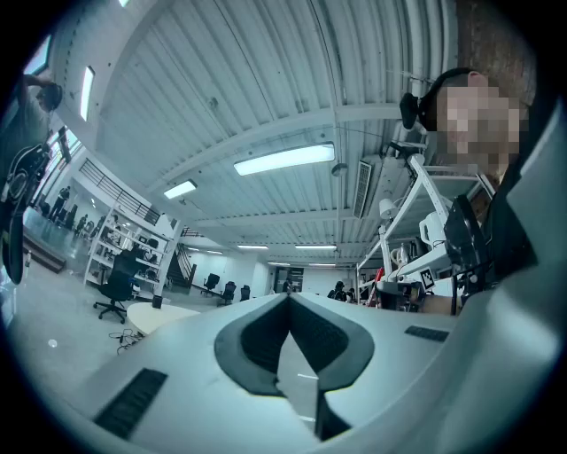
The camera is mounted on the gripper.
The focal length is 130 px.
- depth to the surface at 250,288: 17.1 feet
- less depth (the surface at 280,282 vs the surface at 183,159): The surface at 183,159
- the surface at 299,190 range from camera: 7.5 feet
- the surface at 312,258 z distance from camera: 18.3 feet
